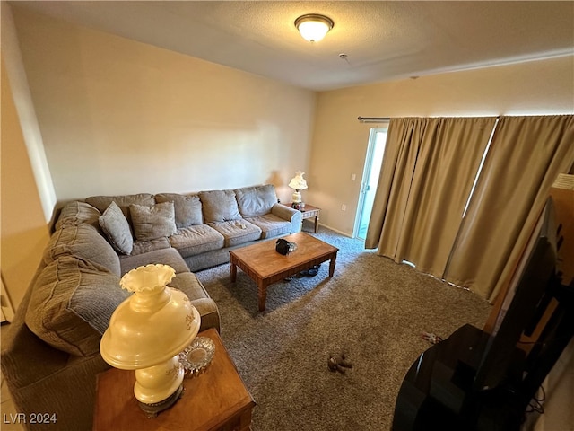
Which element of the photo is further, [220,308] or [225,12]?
[220,308]

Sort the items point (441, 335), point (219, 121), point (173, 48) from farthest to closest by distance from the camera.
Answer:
1. point (219, 121)
2. point (173, 48)
3. point (441, 335)

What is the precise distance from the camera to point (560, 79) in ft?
6.80

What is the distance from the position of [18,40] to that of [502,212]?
16.0 feet

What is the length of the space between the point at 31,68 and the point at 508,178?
4736 millimetres

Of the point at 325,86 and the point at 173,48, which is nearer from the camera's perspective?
the point at 173,48

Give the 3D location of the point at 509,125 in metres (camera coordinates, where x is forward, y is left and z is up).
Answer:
(2.34, -2.24, 0.91)

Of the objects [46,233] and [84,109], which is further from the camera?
[84,109]

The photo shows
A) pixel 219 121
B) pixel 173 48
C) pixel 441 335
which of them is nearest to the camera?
pixel 441 335

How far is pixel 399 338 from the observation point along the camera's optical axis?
2066 millimetres

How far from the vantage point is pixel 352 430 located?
1.39 m

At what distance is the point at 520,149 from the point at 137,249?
3.97m

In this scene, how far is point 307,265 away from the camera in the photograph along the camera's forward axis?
8.05ft

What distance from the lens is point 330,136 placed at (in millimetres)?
4230

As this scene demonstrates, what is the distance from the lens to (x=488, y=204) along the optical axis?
8.34 ft

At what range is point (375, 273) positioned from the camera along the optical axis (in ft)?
10.1

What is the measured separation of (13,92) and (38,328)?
171 centimetres

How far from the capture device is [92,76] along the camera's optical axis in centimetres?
241

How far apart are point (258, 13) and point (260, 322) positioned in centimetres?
250

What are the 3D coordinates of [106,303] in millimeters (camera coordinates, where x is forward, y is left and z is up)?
(1133, 879, -425)

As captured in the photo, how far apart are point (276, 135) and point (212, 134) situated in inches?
45.6

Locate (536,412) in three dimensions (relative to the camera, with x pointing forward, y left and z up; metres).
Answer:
(1.18, -1.26, -0.99)

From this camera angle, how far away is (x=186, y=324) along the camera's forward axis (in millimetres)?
845
